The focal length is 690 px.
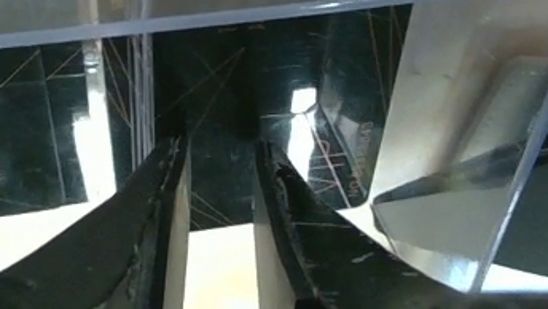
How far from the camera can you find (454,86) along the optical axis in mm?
191

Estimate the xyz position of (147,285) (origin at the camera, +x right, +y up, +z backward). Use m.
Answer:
(-0.018, -0.018, -0.099)

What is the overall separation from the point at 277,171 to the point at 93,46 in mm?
48

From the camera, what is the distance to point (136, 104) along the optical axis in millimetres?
148

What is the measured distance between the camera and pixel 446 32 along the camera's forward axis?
17.7 cm

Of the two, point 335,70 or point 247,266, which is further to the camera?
point 247,266

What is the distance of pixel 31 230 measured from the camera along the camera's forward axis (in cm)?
18.2

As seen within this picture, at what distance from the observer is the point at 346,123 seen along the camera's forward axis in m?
0.159

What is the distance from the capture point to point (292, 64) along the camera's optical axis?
0.142m

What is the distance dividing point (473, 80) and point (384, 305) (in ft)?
0.441

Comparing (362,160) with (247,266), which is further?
(247,266)

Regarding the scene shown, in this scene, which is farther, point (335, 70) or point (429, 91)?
point (429, 91)

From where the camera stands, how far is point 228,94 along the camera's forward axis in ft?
0.470

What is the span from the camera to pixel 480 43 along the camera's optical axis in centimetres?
18.3

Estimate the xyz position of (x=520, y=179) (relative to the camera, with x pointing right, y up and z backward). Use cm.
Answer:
(5.3, -0.5, -15.6)

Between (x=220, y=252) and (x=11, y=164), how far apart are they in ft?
0.247

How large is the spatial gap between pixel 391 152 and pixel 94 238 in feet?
0.411

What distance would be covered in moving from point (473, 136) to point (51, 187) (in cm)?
11.8

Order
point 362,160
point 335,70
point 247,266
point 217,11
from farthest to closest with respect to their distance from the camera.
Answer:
1. point 247,266
2. point 362,160
3. point 335,70
4. point 217,11

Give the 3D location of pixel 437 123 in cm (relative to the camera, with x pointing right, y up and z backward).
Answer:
(4.6, 0.9, -19.9)

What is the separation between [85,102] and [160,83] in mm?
22

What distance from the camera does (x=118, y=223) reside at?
9.6 cm

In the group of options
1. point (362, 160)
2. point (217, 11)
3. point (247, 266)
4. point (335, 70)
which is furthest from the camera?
point (247, 266)
